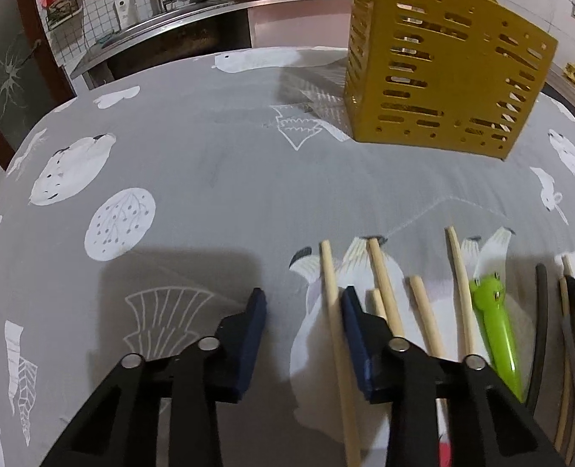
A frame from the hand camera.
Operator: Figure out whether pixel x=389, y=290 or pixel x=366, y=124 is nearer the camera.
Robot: pixel x=389, y=290
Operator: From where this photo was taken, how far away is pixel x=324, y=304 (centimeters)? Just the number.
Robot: 12.1
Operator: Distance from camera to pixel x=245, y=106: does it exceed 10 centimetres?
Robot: Yes
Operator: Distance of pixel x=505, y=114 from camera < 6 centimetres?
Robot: No
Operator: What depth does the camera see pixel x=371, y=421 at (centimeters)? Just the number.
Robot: 8.9
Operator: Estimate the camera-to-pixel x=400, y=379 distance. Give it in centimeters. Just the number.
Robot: 6.0
